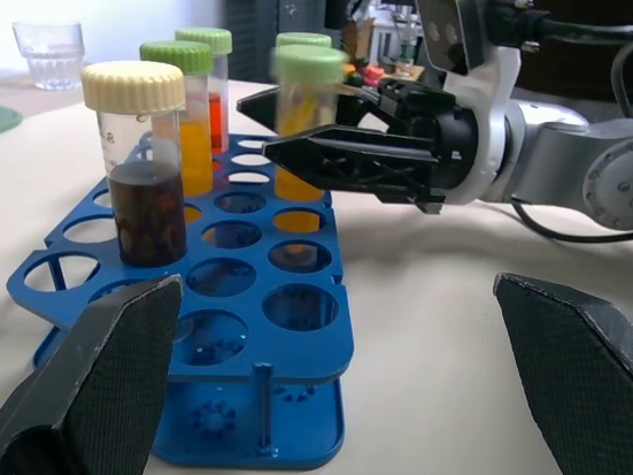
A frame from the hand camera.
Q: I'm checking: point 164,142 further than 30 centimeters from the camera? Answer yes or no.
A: No
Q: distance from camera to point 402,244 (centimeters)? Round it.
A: 31 centimeters
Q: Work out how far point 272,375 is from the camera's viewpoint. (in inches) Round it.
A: 6 inches
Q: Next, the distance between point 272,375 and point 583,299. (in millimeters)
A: 93 millimeters
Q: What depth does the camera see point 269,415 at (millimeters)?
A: 154 millimeters
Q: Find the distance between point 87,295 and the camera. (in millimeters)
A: 171 millimeters
